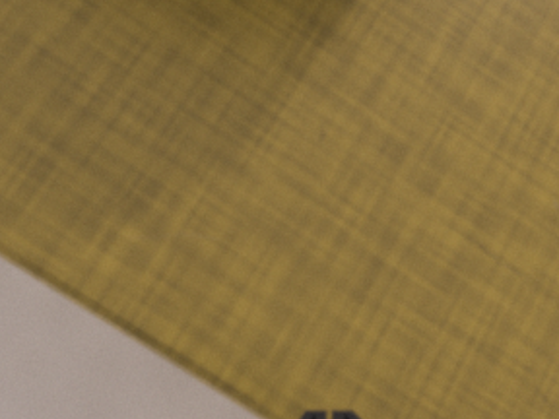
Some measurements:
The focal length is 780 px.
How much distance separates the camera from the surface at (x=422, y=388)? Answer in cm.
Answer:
19.5 cm.
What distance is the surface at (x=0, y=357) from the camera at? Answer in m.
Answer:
0.877 m.
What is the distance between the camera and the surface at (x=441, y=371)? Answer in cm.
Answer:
19.7 cm.
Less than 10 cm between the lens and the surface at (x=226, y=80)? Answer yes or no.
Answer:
No.
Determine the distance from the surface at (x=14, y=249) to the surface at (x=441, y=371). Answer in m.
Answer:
0.108 m.
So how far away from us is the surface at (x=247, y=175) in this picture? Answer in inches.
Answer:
7.7 in.
